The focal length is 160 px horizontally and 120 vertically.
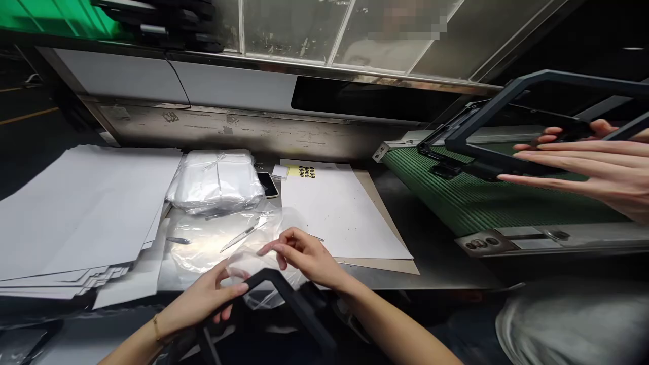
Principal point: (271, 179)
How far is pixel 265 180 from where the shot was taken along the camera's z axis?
0.575 metres

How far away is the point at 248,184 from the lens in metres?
0.477

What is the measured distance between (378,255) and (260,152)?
1.874 feet

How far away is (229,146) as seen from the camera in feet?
2.100

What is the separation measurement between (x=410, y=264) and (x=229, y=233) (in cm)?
46.6

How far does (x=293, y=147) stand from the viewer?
2.136 feet

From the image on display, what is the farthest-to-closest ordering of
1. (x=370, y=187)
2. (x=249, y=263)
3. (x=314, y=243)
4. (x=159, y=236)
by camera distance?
(x=370, y=187) > (x=159, y=236) > (x=249, y=263) > (x=314, y=243)

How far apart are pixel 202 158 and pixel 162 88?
0.274 meters

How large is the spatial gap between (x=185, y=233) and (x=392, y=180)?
78.4cm

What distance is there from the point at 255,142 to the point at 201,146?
22.6 centimetres

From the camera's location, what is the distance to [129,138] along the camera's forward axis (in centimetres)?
60.1

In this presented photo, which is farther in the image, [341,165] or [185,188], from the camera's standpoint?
[341,165]

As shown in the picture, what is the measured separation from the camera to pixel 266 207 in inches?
18.74

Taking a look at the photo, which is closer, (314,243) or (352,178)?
(314,243)

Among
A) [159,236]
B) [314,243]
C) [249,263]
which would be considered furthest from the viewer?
[159,236]

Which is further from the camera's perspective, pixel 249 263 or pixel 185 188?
pixel 185 188

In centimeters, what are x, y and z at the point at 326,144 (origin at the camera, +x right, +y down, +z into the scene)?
(21.8, -18.2, 63.1)

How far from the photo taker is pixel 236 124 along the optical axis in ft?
1.841

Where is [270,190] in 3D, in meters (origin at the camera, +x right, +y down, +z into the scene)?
(-0.002, 0.052, 0.532)

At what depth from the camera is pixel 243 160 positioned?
555 millimetres

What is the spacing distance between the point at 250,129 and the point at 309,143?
0.785 ft

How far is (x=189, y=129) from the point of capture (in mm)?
576

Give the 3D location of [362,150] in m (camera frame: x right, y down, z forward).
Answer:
(0.377, -0.158, 0.661)
